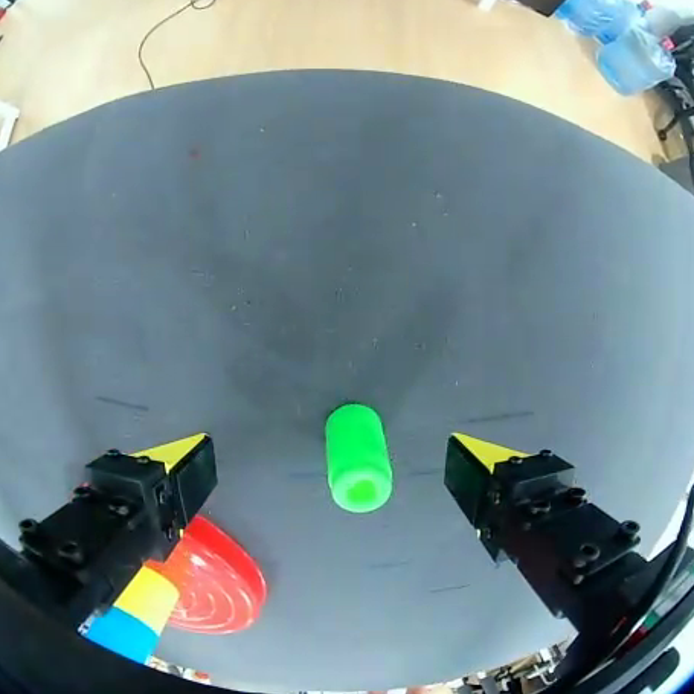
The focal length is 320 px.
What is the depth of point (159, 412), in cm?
15.6
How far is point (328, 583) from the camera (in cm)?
17.8
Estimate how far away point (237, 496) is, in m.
0.164
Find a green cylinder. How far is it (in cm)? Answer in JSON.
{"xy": [357, 459], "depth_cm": 11.1}
